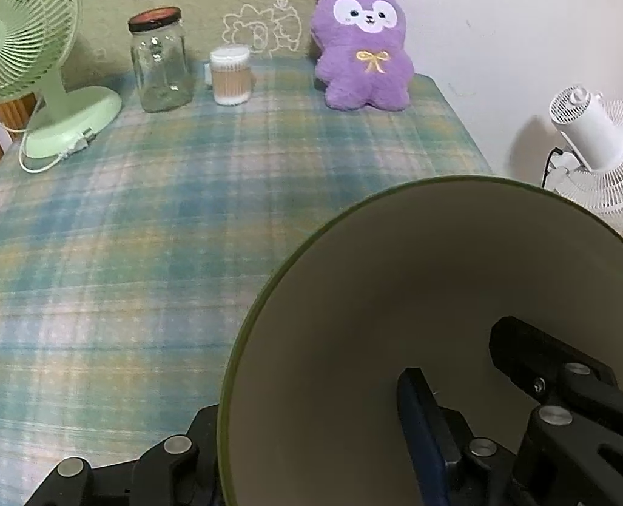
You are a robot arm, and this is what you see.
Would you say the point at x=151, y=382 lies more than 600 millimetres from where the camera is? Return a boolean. False
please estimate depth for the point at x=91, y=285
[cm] About 29.6 centimetres from the camera.
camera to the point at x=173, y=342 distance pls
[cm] Maybe 26.9 centimetres.
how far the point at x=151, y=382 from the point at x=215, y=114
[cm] Just about 35.6 centimetres.
